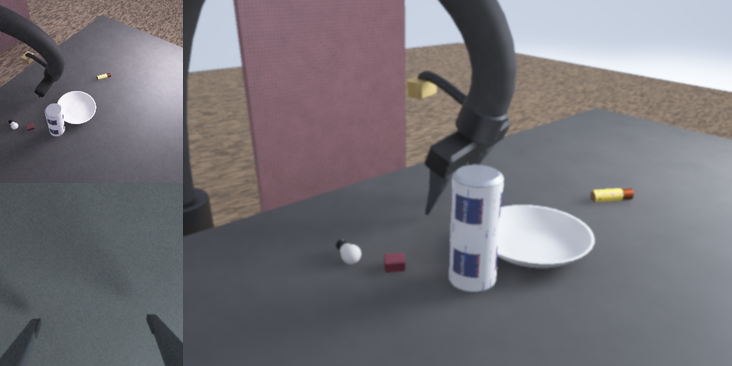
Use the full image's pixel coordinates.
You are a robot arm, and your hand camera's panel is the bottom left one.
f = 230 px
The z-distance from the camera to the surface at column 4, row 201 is 161 mm.
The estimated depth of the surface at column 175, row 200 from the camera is 170 mm.
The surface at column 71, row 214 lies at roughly 164 mm from the camera.
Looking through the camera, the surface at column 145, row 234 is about 168 mm away.
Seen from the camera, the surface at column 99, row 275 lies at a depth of 166 mm.
